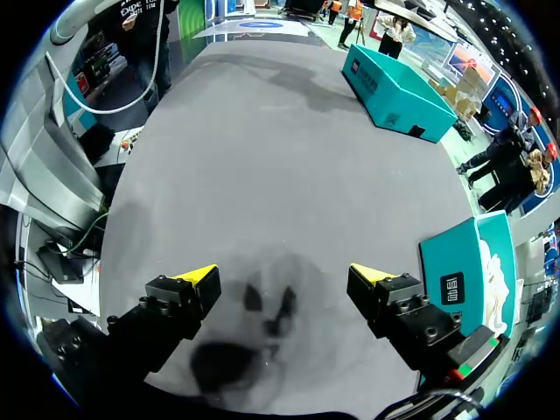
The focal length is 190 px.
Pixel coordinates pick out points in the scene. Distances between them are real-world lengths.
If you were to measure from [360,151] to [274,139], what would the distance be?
0.639 ft

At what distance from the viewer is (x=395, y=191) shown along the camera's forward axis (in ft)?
1.140

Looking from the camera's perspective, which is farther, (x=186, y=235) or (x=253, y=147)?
(x=253, y=147)

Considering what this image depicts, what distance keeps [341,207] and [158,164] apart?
0.366 m

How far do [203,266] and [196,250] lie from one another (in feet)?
0.088

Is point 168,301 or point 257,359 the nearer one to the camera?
point 168,301

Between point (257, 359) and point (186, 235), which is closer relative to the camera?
point (257, 359)

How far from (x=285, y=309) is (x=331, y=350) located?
0.102m

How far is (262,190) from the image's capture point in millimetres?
312

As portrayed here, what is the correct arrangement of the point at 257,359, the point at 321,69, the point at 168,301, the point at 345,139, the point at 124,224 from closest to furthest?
the point at 168,301 → the point at 257,359 → the point at 124,224 → the point at 345,139 → the point at 321,69

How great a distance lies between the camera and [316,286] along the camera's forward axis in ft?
0.824

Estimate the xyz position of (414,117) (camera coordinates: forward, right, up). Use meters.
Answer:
(0.386, 0.365, 0.233)

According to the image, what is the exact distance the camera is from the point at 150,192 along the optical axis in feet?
0.931

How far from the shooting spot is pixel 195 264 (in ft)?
0.801

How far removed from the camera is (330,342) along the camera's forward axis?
212mm

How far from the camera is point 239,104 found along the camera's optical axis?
16.23 inches

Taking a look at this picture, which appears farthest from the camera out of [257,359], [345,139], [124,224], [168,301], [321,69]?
[321,69]

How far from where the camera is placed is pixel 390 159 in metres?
0.388

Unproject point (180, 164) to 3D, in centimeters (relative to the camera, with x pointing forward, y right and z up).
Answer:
(31.7, -20.0, 7.0)

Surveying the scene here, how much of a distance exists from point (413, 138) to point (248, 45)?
825mm

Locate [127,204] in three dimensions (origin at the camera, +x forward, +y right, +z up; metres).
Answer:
(0.266, -0.304, -0.006)

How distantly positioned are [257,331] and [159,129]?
18.51 inches

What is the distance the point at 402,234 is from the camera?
11.94 inches
